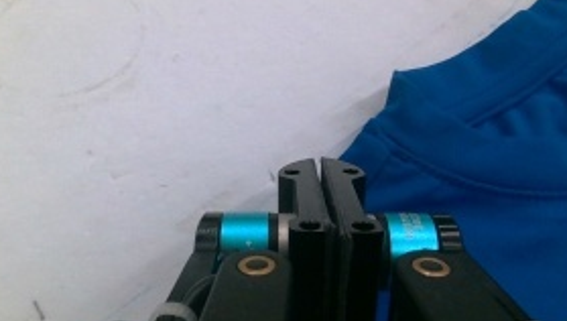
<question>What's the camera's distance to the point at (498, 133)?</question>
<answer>0.128 m.</answer>
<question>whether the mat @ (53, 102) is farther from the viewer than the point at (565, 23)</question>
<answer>Nope</answer>
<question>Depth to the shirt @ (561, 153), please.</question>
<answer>The camera is 0.124 m from the shirt @ (561, 153).</answer>
